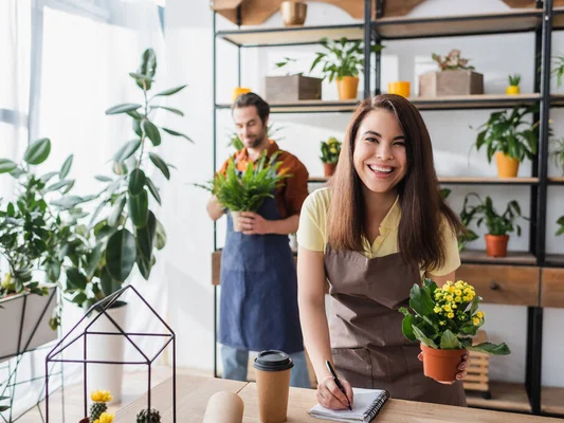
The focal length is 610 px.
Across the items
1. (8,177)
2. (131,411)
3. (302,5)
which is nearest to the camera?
(131,411)

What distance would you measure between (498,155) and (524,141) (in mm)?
338

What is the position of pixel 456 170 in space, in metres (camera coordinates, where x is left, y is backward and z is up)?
(-1.03, -3.58, 0.24)

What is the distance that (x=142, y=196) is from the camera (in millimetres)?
2862

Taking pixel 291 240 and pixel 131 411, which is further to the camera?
pixel 291 240

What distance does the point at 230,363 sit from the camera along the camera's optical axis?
2.91 metres

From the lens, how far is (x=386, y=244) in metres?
1.70

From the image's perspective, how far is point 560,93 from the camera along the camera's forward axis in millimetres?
3276

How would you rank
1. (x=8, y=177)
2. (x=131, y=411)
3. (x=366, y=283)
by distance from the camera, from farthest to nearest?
1. (x=8, y=177)
2. (x=366, y=283)
3. (x=131, y=411)

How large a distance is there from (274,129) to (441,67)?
108 centimetres

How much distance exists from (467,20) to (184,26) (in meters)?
1.83

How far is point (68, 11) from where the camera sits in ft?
10.8

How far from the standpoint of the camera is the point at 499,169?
3290mm

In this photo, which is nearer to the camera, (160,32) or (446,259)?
(446,259)

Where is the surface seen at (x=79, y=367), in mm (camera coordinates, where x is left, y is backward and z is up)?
(1200, -3602, -927)

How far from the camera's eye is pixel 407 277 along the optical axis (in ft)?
5.48

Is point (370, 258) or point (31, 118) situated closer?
point (370, 258)

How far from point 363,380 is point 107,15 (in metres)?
2.87

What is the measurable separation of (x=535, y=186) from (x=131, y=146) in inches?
87.5

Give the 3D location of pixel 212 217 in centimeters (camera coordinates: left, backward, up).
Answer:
(34, -298, -3)

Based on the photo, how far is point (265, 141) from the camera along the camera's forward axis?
2912 millimetres

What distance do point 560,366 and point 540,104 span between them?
4.95ft

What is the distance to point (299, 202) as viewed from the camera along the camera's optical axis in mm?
2895
